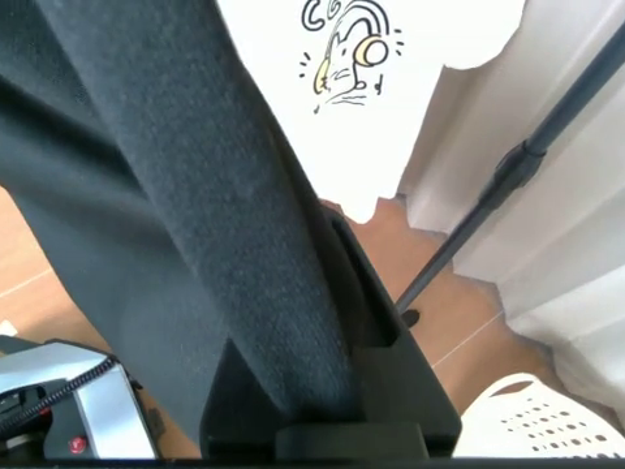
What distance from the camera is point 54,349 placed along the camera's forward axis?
80.8 cm

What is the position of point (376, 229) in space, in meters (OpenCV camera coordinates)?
(0.198, -0.015, 1.349)

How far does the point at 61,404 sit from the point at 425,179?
3.328 ft

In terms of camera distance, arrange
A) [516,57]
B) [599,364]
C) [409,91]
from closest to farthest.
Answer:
[409,91] → [516,57] → [599,364]

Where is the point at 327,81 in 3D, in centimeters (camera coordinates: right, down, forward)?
(2.2, -23.3, 64.6)

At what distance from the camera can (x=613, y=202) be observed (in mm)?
881

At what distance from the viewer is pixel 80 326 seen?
3.501ft

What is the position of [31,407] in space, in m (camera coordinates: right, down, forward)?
(-0.537, 0.332, 0.754)

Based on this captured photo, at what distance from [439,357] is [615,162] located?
62.5cm

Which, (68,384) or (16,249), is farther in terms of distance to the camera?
(16,249)

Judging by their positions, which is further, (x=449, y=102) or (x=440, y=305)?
(x=440, y=305)

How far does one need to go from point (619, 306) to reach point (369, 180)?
62.9 cm

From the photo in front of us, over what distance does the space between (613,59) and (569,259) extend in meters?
0.747

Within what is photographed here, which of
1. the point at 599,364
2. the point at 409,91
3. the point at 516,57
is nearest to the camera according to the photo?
the point at 409,91

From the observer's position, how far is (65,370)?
30.90 inches

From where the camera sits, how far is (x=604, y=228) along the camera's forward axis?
910mm

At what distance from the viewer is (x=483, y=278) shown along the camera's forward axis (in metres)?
1.307

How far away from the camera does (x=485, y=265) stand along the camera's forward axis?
1.250 metres

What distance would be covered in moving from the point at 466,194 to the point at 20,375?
1.132 m

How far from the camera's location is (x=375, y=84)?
0.637m

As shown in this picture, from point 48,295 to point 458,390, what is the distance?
3.699ft

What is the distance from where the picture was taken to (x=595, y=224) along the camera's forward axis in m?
0.930

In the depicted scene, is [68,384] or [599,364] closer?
[68,384]
